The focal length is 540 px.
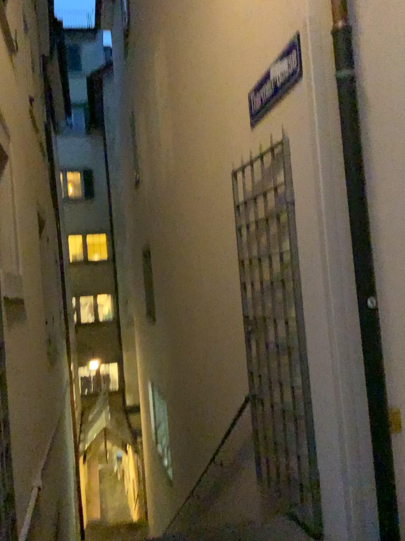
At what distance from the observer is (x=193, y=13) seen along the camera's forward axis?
4382 millimetres

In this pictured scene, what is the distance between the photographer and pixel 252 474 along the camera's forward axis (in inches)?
160

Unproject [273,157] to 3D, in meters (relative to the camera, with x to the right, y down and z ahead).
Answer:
(0.41, -0.66, 3.19)

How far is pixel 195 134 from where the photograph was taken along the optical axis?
15.0 feet

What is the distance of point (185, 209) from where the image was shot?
4889mm

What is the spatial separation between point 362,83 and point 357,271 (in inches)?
38.3

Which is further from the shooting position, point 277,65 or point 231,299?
point 231,299

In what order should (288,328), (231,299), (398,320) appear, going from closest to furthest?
(398,320)
(288,328)
(231,299)

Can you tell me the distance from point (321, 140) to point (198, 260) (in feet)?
7.91

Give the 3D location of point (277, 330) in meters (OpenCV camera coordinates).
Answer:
(0.46, 0.37, 3.34)

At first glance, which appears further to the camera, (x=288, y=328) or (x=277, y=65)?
(x=288, y=328)

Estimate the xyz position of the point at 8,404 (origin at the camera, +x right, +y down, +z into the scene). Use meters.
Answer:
(-1.26, 0.87, 3.56)

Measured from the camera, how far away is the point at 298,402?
3.05m

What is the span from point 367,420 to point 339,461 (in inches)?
11.2

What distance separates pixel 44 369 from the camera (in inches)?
173

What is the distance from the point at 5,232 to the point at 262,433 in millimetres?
2487

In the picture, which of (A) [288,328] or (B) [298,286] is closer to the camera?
(B) [298,286]

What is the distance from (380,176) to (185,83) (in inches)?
93.5

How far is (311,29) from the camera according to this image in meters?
2.62

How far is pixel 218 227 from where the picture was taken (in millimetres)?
4579

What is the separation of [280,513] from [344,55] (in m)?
2.56

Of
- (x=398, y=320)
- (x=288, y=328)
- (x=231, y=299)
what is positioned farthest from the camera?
(x=231, y=299)

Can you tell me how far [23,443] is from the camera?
10.4 feet
